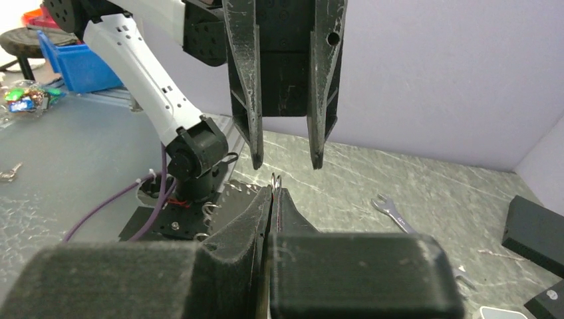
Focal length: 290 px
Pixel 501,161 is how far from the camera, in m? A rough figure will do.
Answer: 0.76 metres.
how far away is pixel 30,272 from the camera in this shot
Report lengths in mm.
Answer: 32 millimetres.
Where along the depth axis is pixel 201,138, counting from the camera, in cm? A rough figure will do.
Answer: 44 centimetres.
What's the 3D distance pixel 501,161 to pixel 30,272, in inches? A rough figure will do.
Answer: 37 inches.
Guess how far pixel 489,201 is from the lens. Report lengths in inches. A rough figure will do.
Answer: 25 inches.
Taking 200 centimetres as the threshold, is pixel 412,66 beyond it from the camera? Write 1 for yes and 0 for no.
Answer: 0
